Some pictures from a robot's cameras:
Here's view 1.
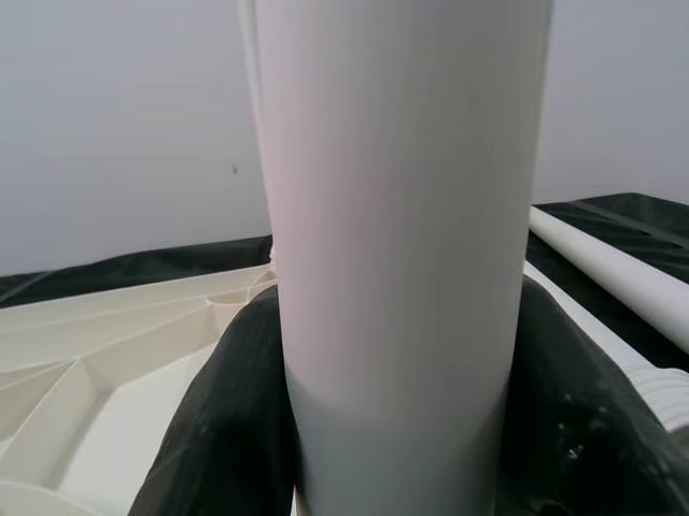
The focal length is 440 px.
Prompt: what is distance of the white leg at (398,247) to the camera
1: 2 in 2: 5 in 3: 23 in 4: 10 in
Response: 1

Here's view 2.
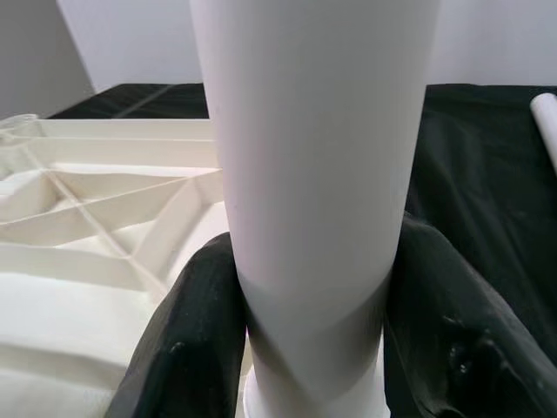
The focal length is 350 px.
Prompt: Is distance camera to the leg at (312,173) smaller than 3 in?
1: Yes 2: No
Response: 1

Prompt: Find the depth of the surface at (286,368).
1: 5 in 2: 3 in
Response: 2

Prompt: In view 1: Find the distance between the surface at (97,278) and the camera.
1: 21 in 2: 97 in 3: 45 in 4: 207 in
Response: 1

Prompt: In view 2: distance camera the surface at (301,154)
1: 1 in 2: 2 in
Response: 2

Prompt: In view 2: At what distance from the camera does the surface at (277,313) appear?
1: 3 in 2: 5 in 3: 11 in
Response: 1

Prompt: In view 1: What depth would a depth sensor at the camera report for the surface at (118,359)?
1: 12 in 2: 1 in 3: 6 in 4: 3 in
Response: 1

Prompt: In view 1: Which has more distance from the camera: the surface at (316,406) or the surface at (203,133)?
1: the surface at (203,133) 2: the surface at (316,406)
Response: 1

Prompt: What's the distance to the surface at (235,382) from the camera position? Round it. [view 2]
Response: 3 in

